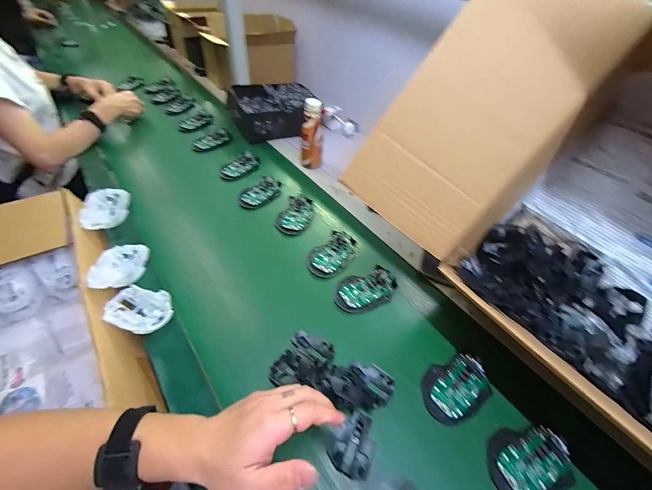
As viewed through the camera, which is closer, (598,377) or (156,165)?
(598,377)

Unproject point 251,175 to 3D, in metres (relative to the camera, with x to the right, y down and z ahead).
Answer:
(-0.187, -0.174, 0.756)

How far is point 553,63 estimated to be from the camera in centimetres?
35.4

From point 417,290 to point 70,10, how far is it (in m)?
2.45

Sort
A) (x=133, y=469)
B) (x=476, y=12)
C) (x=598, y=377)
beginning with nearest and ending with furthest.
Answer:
1. (x=133, y=469)
2. (x=476, y=12)
3. (x=598, y=377)

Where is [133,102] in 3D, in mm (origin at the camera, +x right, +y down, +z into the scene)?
(-545, -402, 850)

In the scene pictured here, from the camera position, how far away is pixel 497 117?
38.2 cm

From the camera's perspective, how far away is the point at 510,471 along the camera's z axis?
363mm

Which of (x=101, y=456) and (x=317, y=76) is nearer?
(x=101, y=456)

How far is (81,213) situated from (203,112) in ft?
1.65

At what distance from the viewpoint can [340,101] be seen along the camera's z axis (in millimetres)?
1145

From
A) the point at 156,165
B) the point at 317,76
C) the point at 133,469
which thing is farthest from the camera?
the point at 317,76

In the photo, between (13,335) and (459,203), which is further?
(13,335)

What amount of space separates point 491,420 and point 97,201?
784 millimetres

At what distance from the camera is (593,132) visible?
17.25 inches

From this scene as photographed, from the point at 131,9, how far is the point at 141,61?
784mm

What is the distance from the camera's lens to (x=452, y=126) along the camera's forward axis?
395 mm

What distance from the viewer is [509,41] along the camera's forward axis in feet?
1.18

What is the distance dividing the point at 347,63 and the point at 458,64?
2.633 ft

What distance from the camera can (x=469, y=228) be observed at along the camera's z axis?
0.40 m

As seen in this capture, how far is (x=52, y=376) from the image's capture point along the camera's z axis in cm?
43.2

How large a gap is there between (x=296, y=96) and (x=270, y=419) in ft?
2.92

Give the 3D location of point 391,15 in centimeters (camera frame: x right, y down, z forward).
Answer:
(20.0, -70.0, 91.9)
